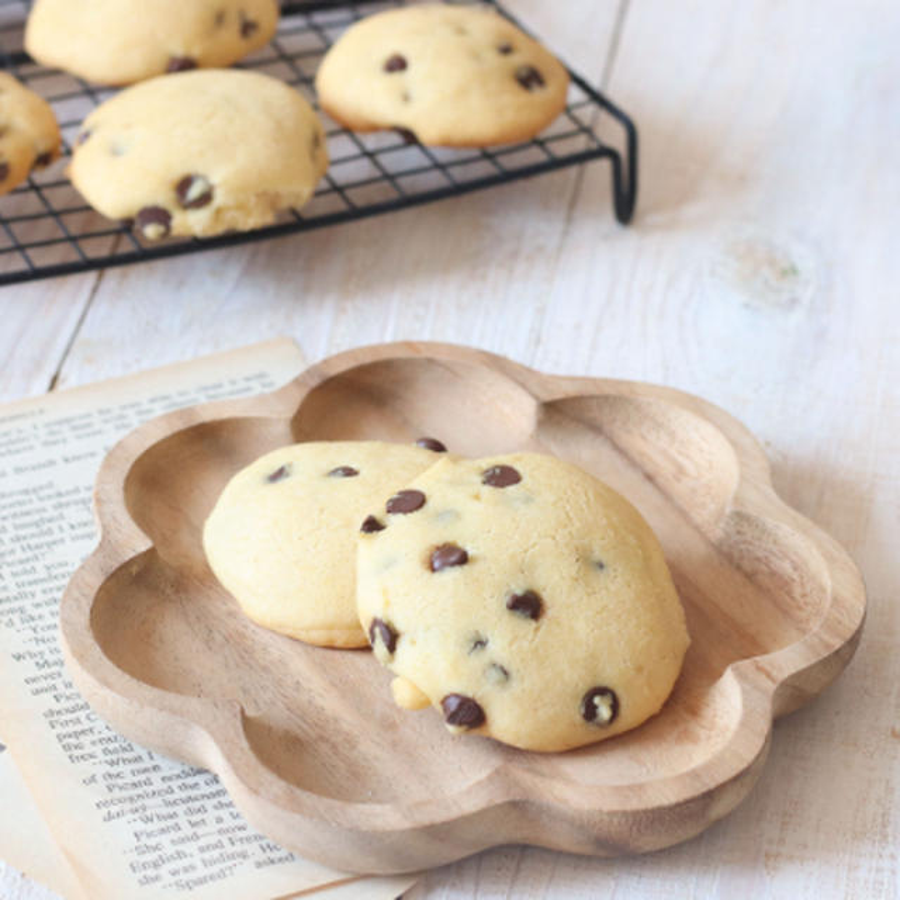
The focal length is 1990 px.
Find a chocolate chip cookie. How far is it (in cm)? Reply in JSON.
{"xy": [521, 602], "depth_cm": 36.6}
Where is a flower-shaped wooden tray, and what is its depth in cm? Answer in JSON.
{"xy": [343, 703], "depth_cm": 38.6}
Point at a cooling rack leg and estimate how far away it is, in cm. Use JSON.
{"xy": [625, 176], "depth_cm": 57.0}
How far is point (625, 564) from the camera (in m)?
0.380
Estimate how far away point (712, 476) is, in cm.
43.0
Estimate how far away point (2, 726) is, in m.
0.395
